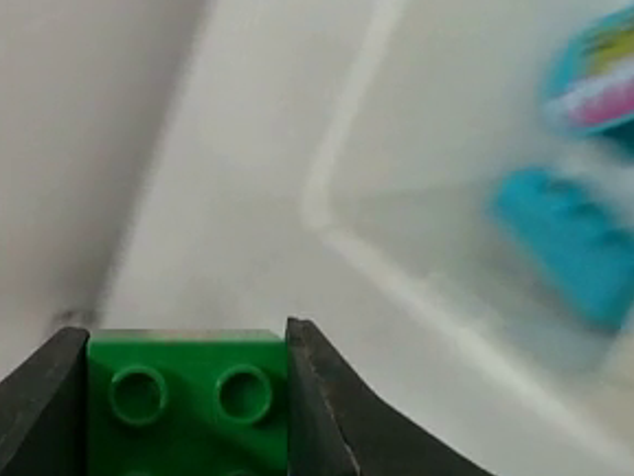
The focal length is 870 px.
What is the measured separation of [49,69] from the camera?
2.246 feet

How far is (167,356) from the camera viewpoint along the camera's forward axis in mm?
129

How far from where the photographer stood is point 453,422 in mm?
351

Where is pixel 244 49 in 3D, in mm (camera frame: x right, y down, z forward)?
(-50, -128, 586)

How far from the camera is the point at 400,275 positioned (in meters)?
0.252

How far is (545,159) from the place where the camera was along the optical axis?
1.054ft

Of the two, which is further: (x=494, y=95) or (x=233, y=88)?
(x=233, y=88)

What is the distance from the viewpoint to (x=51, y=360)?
0.394 ft

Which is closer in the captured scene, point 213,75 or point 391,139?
point 391,139

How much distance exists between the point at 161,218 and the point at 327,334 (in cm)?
25.2

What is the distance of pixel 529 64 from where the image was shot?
0.306m

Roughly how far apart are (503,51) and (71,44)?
476 millimetres

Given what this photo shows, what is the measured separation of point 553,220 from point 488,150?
0.040 meters

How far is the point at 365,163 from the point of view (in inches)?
11.72

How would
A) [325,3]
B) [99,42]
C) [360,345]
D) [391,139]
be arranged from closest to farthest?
1. [391,139]
2. [360,345]
3. [325,3]
4. [99,42]

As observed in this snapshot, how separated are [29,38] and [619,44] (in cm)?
51.5

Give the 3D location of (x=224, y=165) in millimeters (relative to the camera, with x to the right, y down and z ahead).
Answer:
(-62, -48, 574)

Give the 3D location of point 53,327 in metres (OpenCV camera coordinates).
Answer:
(-0.242, 0.083, 0.778)

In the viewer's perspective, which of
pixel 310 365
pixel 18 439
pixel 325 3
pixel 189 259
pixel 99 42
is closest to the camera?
pixel 18 439

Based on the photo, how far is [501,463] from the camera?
325 millimetres

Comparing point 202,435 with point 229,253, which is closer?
point 202,435

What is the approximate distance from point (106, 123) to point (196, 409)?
0.630 metres
